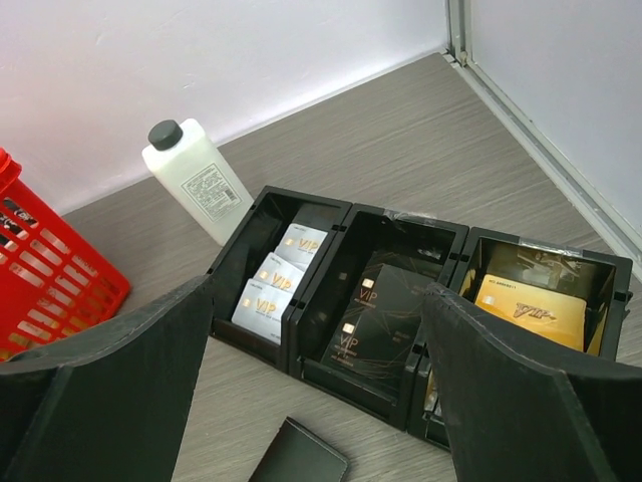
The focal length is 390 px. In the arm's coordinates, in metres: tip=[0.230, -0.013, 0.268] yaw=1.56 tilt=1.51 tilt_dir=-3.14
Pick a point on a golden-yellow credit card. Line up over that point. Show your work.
Golden-yellow credit card: pixel (549, 313)
Going straight down, the gripper lands at: (407, 410)
Gap right in the picture ≈ 0.129 m
Gap up in the picture ≈ 0.077 m
Picture right, in the arm's axes = (cos(yaw), sin(yaw)) = (cos(1.56), sin(1.56)) = (0.011, 1.000)
Picture up, in the arm's axes = (-sin(yaw), cos(yaw)) = (-1.000, 0.011)
Move = gap right × picture right + gap up × picture up = 0.129 × (0.011, 1.000) + 0.077 × (-1.000, 0.011) = (-0.076, 0.130) m
Target = tip + move = (0.230, -0.013) + (-0.076, 0.130) = (0.154, 0.117) m
Length of the move = √((-0.076)² + 0.130²) = 0.151 m
Lined up to begin with (within 0.02 m)? 0.151 ≥ 0.02, so no
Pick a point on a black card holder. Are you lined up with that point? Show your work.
Black card holder: pixel (297, 456)
Going straight down, the gripper lands at: (407, 410)
Gap right in the picture ≈ -0.104 m
Gap up in the picture ≈ -0.023 m
Picture right, in the arm's axes = (cos(yaw), sin(yaw)) = (cos(1.56), sin(1.56)) = (0.011, 1.000)
Picture up, in the arm's axes = (-sin(yaw), cos(yaw)) = (-1.000, 0.011)
Move = gap right × picture right + gap up × picture up = -0.104 × (0.011, 1.000) + (-0.023) × (-1.000, 0.011) = (0.022, -0.104) m
Target = tip + move = (0.230, -0.013) + (0.022, -0.104) = (0.252, -0.117) m
Length of the move = √(0.022² + (-0.104)²) = 0.106 m
Lined up (within 0.02 m)? 0.106 ≥ 0.02, so no
